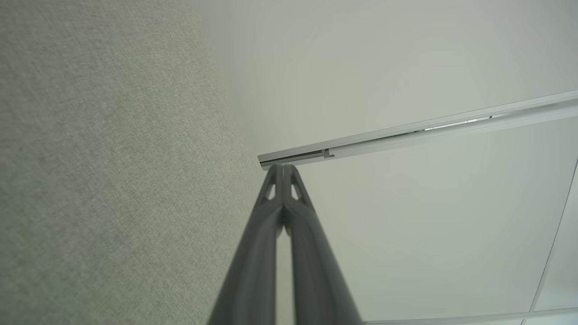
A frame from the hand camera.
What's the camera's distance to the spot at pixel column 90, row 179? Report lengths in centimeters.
Roughly 13.6 cm from the viewpoint.
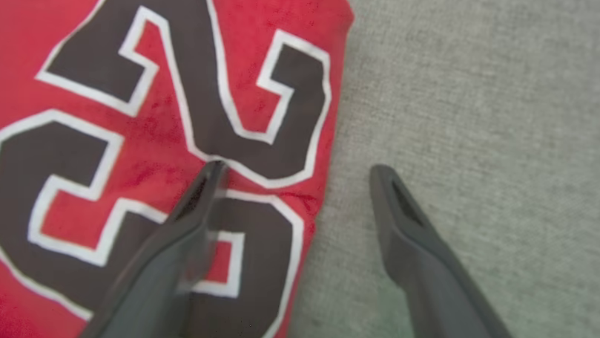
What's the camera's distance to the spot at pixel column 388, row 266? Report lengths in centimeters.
Roughly 8.8 cm from the viewpoint.
